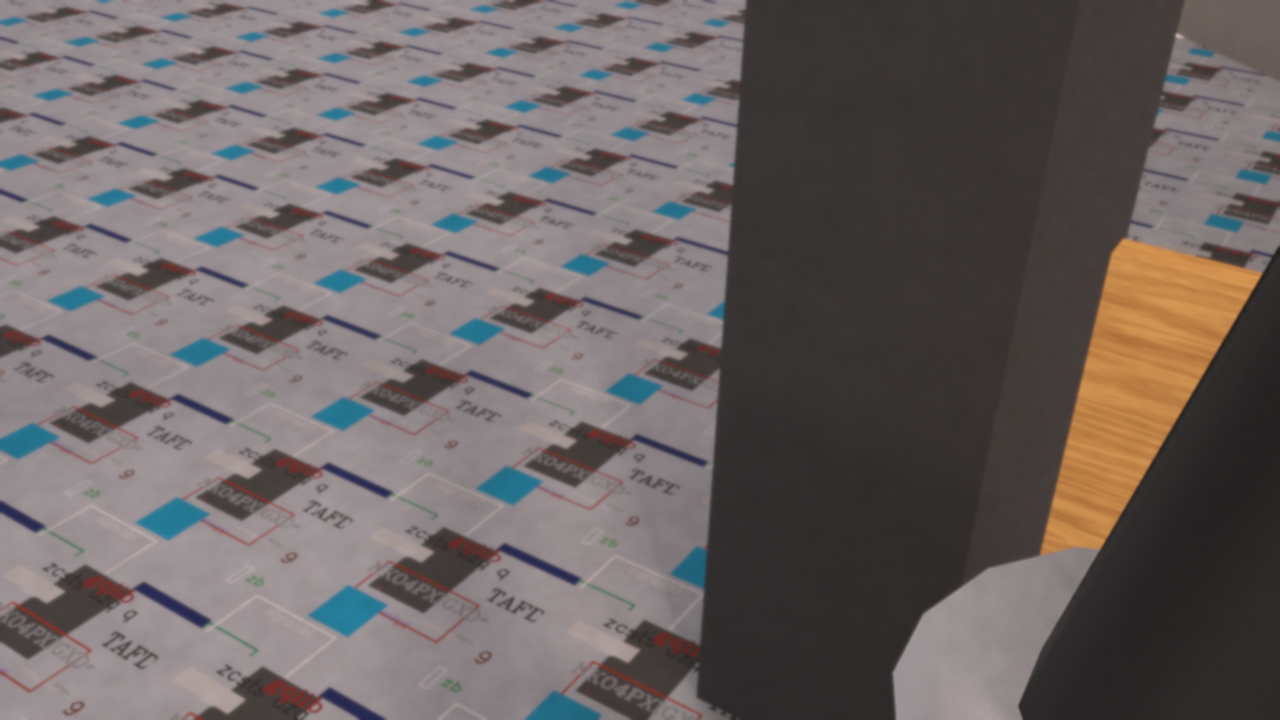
What depth does the camera see point <194, 434> at? Answer in a sentence.

Along the camera's viewing axis, point <194, 434> is 207 cm out.

Is point <3, 135> or is point <1013, 339> the farther one from the camera? Answer in a sentence.

Depth comparison of point <3, 135> and point <1013, 339>: the farther is point <3, 135>.

Estimate how far from the lens point <6, 9> is. Answer in a sentence.

From where the picture was taken, point <6, 9> is about 414 cm away.

distance camera point <348, 6>
Answer in a sentence.

The distance between the lens and point <348, 6> is 430 cm.

the depth at point <341, 130>? Answer in a sentence.

The depth of point <341, 130> is 328 cm.

How far off is point <249, 635> from whoever took this picture? Answer in a sentence.

Point <249, 635> is at a depth of 167 cm.

How far from point <194, 434> is point <3, 135>? Answer in a sentence.

The actual distance between point <3, 135> and point <194, 434> is close to 156 cm.

